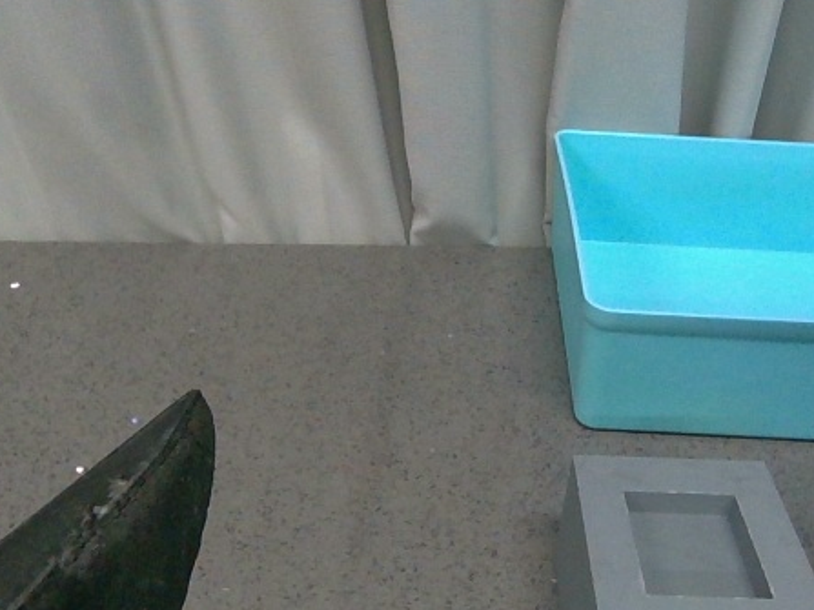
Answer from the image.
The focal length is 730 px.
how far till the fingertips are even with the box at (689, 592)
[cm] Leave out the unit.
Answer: 11.3
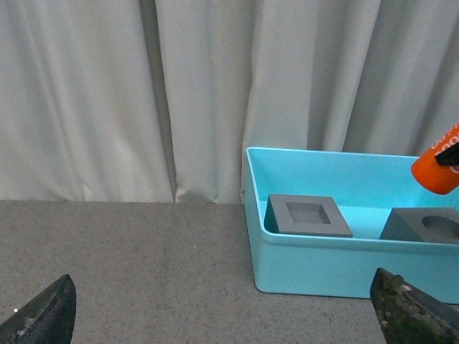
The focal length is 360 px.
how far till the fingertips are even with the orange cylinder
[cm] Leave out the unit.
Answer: 24.0
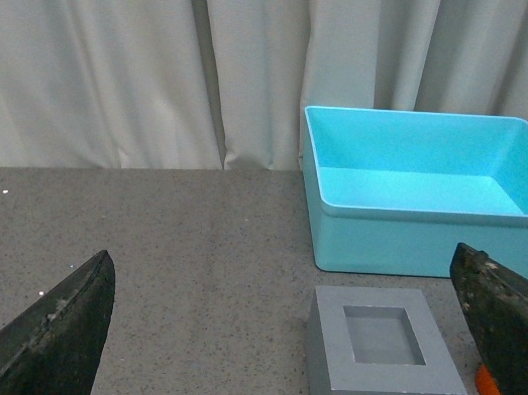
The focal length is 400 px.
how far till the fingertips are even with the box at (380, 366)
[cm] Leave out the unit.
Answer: 9.9
